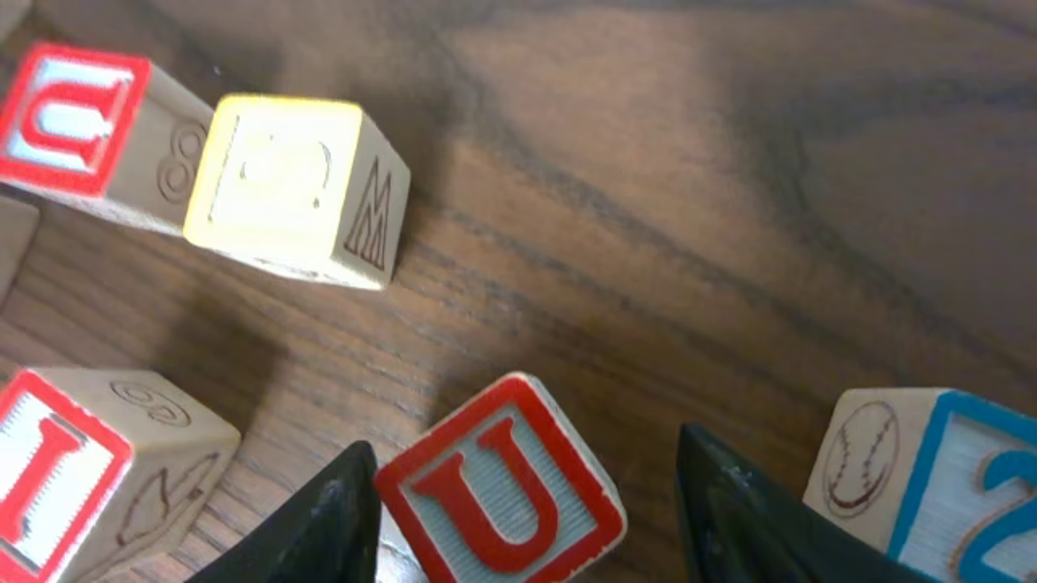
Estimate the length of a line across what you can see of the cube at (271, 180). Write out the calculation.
Physical span ≈ 4.0 cm
Edges: (200, 166), (403, 206)
Span in pixels = √((403 - 200)² + (206 - 166)²) = 207 px
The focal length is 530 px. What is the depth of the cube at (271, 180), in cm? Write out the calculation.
Distance = focal length · physical span / span in pixels = 530 · 4.0 / 207 = 10.2 cm
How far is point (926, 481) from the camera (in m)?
0.074
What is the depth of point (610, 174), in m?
0.120
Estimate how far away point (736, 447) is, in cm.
10.6
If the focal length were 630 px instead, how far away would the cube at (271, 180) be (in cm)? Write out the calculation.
Distance = focal length · physical span / span in pixels = 630 · 4.0 / 207 = 12.2 cm
